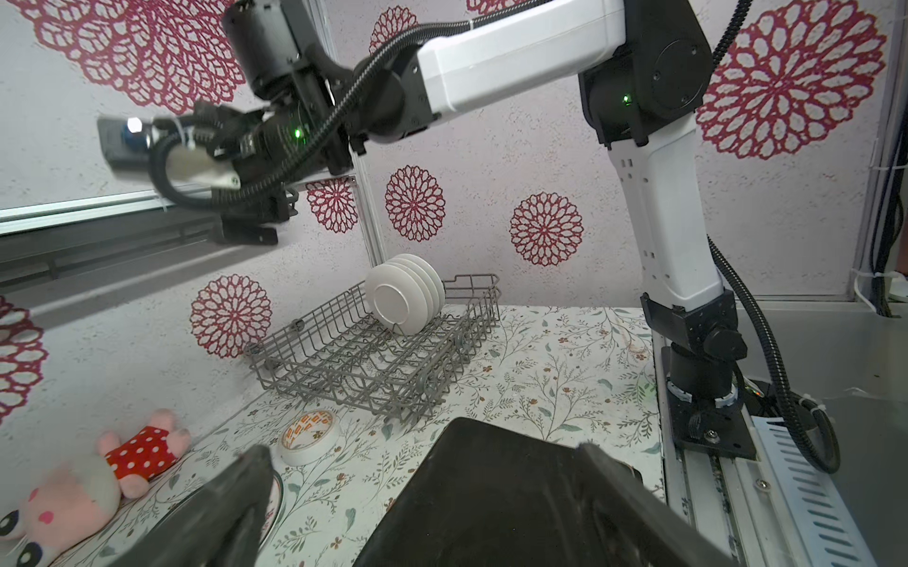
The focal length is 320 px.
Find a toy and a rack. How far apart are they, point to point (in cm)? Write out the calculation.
Toy: at (67, 509), depth ~ 42.4 cm
Rack: at (332, 357), depth ~ 77.1 cm
Difference in the image plane ~ 27.9 cm
Depth difference = 77.1 - 42.4 = 34.7 cm
Straight-line distance = sqrt(difference in the image plane**2 + depth difference**2) = sqrt(27.9**2 + 34.7**2) = 44.5 cm
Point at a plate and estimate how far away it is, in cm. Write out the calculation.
Location: (395, 298)
Opposite edges: (381, 264), (411, 334)
Apparent span = sqrt((411 - 381)**2 + (334 - 264)**2) = 76 px
Real span ~ 17.5 cm
Distance = focal length * real span / apparent span = 320 * 17.5 / 76 = 73.7 cm
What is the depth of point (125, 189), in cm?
55.0
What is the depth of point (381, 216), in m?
1.012
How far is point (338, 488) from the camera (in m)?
0.429
